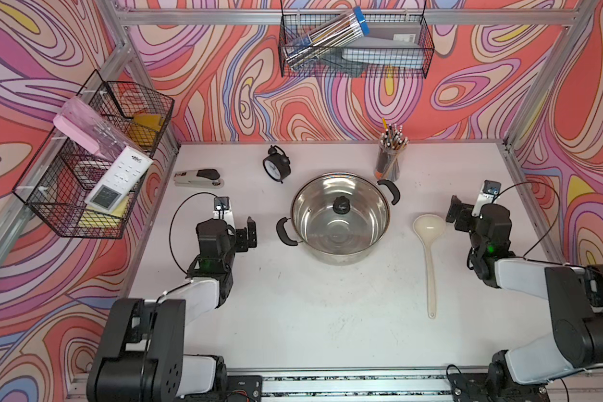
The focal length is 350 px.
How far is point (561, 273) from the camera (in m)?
0.49
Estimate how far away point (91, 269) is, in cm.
82.8
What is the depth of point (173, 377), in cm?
45.4
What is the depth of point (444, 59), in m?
1.04
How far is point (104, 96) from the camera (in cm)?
82.4
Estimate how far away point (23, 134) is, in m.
0.65
